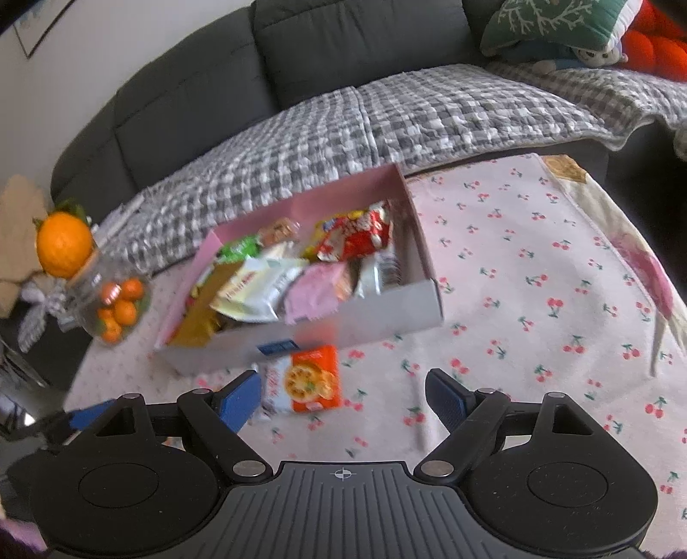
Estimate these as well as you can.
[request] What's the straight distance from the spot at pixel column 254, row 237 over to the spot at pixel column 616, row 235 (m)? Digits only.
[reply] 0.368
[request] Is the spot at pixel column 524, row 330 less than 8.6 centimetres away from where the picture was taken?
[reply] no
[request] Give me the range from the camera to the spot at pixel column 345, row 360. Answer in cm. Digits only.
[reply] 23.1
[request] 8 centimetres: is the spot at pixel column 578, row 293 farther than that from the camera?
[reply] yes
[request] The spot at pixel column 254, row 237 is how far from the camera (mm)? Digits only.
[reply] 345
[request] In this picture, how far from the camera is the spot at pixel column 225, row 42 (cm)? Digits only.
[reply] 67.4
